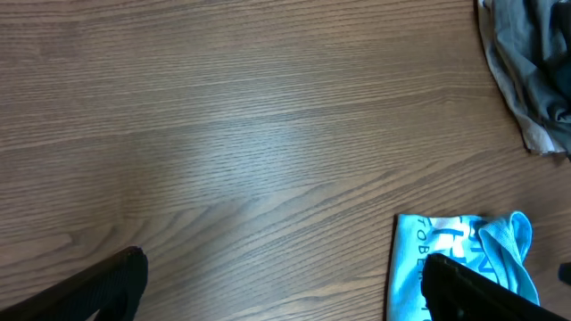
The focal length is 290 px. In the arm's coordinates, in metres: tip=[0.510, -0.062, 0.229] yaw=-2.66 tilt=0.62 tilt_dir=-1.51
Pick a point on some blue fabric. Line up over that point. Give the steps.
Blue fabric: at (486, 244)
Spot straight below the gripper: (224, 212)
Error right in the image ≈ 0.329 m
Error up in the image ≈ -0.041 m
Image right, in the arm's axes = (cos(yaw), sin(yaw)) = (cos(-2.66), sin(-2.66)) = (-0.886, -0.463)
Image up, in the arm's axes = (-sin(yaw), cos(yaw)) = (0.463, -0.886)
Move = error right · image right + error up · image up = 0.329 · (-0.886, -0.463) + (-0.041) · (0.463, -0.886) = (-0.310, -0.116) m
Goal = tip + move = (0.510, -0.062) + (-0.310, -0.116) = (0.200, -0.178) m
Length of the move = √((-0.310)² + (-0.116)²) = 0.331 m
Already lined up (within 0.02 m)? 0.331 ≥ 0.02, so no
